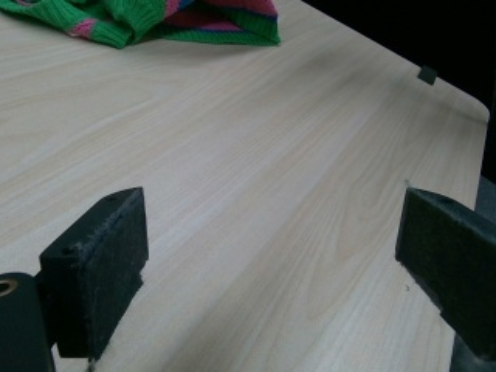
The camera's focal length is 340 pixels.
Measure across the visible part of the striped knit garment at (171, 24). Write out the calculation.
True size ≈ 19.9 cm
Edge pixels: (48, 24), (276, 24)
Size in pixels = 276 - 48 = 228 px
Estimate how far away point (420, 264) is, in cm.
8.9
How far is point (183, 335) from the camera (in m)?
0.138
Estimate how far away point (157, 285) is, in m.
0.148
